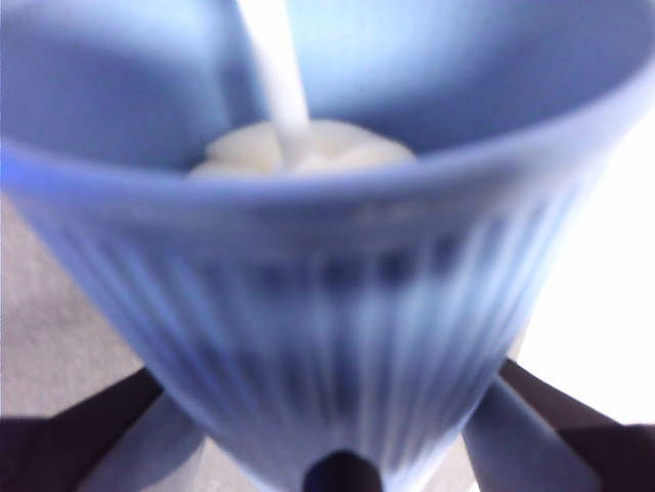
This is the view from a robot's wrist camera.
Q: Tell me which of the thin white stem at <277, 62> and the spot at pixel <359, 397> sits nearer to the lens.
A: The spot at pixel <359, 397>, by the look of it.
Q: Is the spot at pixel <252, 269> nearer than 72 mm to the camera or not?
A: yes
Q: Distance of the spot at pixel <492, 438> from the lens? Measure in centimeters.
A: Somewhere near 5.7 cm.
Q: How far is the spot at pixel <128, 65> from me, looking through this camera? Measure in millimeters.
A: Looks like 97 mm.
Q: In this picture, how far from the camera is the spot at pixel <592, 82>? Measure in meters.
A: Roughly 0.082 m from the viewpoint.
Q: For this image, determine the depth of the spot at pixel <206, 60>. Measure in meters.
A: Roughly 0.111 m.
